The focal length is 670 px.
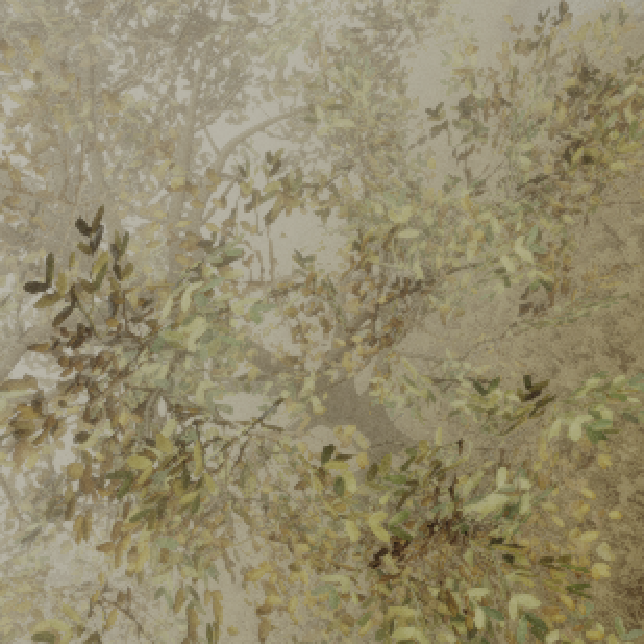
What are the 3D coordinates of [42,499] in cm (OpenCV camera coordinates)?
(-289, 177, 685)

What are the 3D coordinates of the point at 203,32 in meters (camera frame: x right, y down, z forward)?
(-1.45, -3.51, 7.64)

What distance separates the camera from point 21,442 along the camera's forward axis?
4467 millimetres

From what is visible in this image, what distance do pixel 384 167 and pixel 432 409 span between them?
4.92 m

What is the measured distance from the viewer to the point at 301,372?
611cm

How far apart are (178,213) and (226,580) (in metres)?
9.54

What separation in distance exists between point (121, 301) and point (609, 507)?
7.04 m

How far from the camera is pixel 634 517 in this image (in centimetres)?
752

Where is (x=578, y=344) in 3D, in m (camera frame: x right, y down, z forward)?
(3.56, 0.25, 9.71)

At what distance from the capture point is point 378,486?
139 inches

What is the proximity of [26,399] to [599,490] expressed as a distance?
663 centimetres

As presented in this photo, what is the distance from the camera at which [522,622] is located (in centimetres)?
427

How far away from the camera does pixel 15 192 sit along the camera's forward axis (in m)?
4.36

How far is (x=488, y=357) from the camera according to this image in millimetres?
11106

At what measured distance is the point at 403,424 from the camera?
1243 centimetres
